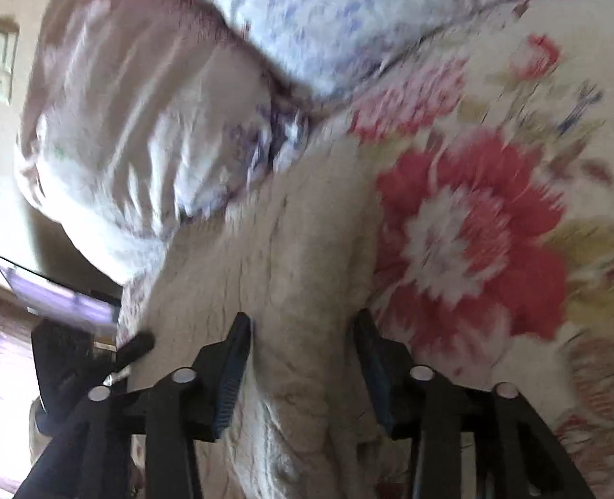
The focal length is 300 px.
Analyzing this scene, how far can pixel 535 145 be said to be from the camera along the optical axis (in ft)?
0.34

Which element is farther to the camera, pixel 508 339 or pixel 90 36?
pixel 90 36

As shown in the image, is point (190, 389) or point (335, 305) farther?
point (335, 305)

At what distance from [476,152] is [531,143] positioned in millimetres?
31

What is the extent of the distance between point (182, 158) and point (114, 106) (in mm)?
91

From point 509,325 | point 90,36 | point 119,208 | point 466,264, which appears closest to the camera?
point 509,325

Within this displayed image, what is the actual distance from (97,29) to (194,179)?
18.8 cm

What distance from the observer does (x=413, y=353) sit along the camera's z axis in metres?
0.12

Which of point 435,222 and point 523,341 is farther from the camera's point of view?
point 435,222

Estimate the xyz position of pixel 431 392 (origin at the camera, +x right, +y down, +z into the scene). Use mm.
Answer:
(34, 39, 69)

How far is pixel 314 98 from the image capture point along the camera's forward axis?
22.9 cm

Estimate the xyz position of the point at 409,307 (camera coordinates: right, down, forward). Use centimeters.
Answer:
(4.7, 2.7, 13.0)

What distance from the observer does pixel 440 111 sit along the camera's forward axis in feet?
0.50

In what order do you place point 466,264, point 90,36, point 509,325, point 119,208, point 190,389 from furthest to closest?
point 119,208
point 90,36
point 466,264
point 509,325
point 190,389

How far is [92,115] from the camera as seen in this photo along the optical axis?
0.691 ft

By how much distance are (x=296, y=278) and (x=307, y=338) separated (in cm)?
2.5

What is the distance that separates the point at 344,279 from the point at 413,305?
1.44 inches

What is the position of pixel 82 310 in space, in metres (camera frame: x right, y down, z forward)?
(-1.925, 0.534, 1.966)

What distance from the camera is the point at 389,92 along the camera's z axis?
0.608ft

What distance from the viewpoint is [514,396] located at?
62mm

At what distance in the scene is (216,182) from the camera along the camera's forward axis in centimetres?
27.2

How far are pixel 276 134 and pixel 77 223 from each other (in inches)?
12.64

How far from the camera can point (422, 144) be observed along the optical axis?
0.15 m
